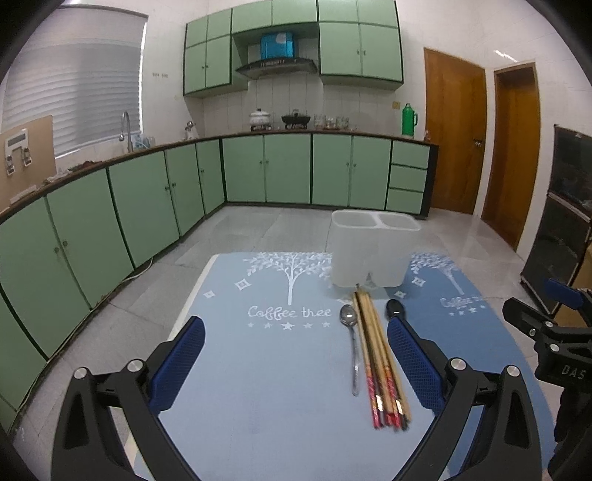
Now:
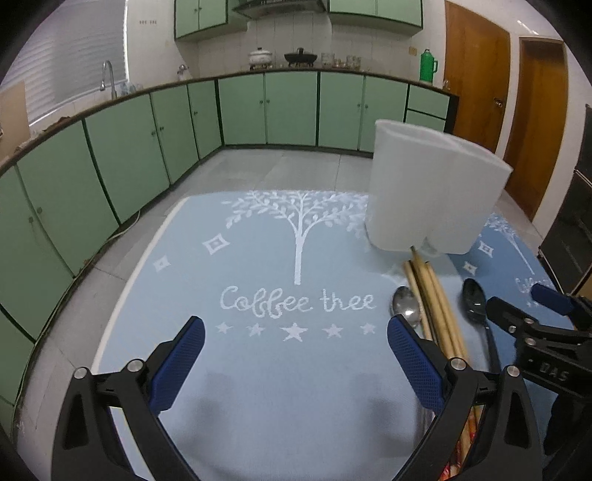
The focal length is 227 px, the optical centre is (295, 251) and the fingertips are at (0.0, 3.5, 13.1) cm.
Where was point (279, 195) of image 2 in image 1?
[279, 256]
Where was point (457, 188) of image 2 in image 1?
[381, 248]
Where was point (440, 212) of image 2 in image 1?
[374, 262]
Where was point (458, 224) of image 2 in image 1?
[387, 268]
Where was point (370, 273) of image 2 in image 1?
[330, 299]
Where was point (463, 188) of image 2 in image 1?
[385, 248]
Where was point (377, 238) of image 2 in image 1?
[335, 280]
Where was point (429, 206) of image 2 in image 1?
[364, 260]
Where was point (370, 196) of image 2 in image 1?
[333, 256]
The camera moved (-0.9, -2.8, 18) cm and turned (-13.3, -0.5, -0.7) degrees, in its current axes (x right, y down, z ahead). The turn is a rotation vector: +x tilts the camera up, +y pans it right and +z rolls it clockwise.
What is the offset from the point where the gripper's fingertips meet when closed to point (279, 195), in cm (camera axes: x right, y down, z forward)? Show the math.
Same point in image 1: (279, 256)
Lens distortion: small
With the camera's turn undone = (279, 256) rotated by (13.3, 0.5, 0.7) degrees = (281, 202)
Shift in y = 202 - 195 = 7 px, too small to triangulate
Estimated depth: about 30.4 cm
Right of the camera = (x - centre x) * depth / focal length = (279 - 295) * 30.4 / 227 = -2.1 cm
Down from the camera = (y - centre y) * depth / focal length = (195 - 251) * 30.4 / 227 = -7.5 cm
From the fingertips = (right, down, depth) - fingertips = (-2.1, -7.5, 30.4) - (0.0, 3.5, 13.1) = (-2.1, -11.0, 17.3) cm
Would the fingertips close on that exact spot? no
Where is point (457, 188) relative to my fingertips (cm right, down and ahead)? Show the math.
Same point in image 1: (381, 248)
Lens distortion: too large to triangulate
Estimated depth: about 17.0 cm
Right of the camera: about 15.4 cm
Down from the camera: about -6.0 cm
From the fingertips = (right, down, depth) - fingertips = (15.4, -6.0, 17.0) - (0.0, 3.5, 13.1) = (15.4, -9.5, 3.9) cm
Would the fingertips close on that exact spot? no
